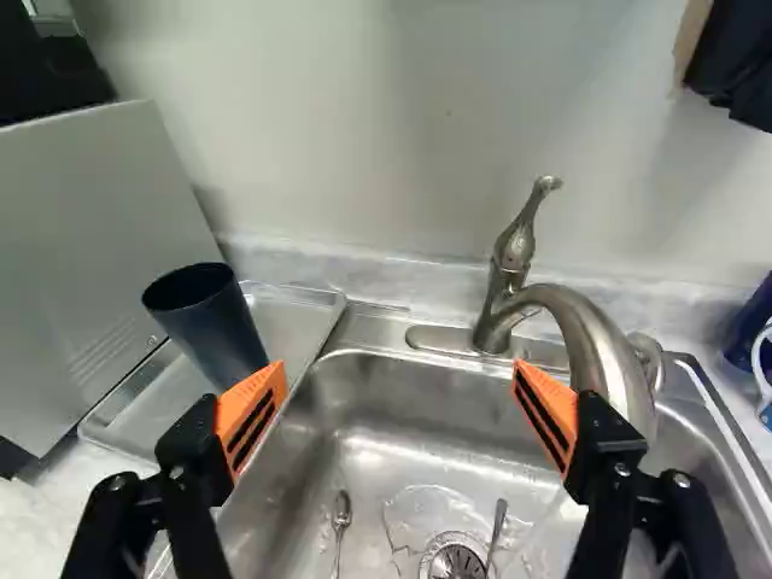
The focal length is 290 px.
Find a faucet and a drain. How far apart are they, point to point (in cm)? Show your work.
Faucet: pixel (625, 373), depth: about 18.2 cm
Drain: pixel (451, 557), depth: about 42.1 cm
Gap across the image: about 34.2 cm
Depth gap = 42.1 - 18.2 = 23.9 cm
Distance = sqrt(gap across the image^2 + depth gap^2) = sqrt(34.2^2 + 23.9^2) = 41.7 cm
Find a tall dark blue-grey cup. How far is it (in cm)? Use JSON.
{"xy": [186, 296], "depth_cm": 33.4}
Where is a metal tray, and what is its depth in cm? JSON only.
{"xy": [296, 316], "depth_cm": 50.4}
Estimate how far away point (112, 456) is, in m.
0.33
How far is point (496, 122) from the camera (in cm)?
35.3
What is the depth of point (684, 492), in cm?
9.3
